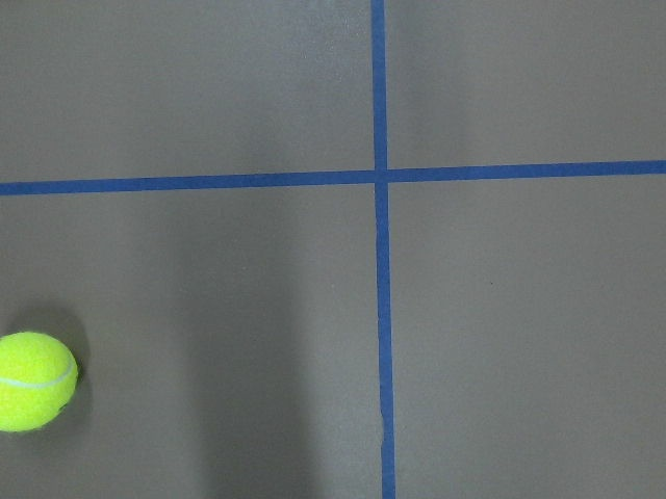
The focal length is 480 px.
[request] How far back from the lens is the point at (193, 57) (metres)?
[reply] 0.372
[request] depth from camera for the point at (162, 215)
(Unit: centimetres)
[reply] 37.5
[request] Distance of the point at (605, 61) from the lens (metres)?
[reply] 0.362
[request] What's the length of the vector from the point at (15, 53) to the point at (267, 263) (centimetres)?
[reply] 26.0
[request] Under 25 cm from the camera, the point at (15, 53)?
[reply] no
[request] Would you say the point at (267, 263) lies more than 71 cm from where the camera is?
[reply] no
